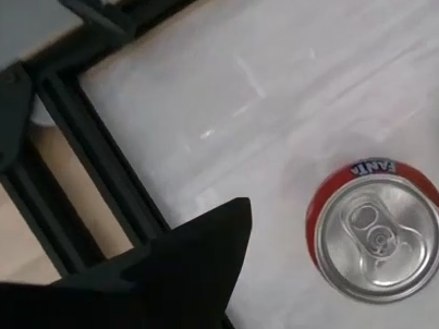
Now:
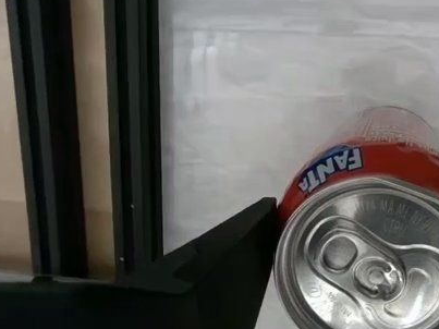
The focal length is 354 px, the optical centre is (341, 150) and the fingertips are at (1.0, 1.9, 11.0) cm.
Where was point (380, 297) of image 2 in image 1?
[380, 254]
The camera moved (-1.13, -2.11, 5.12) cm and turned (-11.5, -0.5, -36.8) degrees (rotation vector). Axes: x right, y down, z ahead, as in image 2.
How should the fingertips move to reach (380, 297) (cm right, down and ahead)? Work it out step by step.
Same point in image 1: (380, 254)
Lens distortion: small
With the camera's turn undone = (380, 254) rotated by (11.5, 0.5, 36.8) degrees = (336, 188)
Disparity in y = 188 - 297 = -109 px
Pixels from centre = 188 - 150 = 38 px
Depth = (focal length * move down - pixels from centre * move ahead) / disparity = (354 * (-2.11) - 38 * 5.12) / (-109) = (-746.94 - 194.56) / (-109) = -941.5 / (-109) = 8.6 cm
Right of the camera = (x - centre x) * depth / focal length = (380 - 341) * 8.6 / 354 = 0.9 cm
Down from the camera = (y - centre y) * depth / focal length = (297 - 150) * 8.6 / 354 = 3.6 cm
Offset = (right, down, depth) - fingertips = (0.9, 3.6, 8.6) - (1.0, 1.9, 11.0) = (-0.1, 1.7, -2.4) cm
Is that point where the fingertips would close? maybe
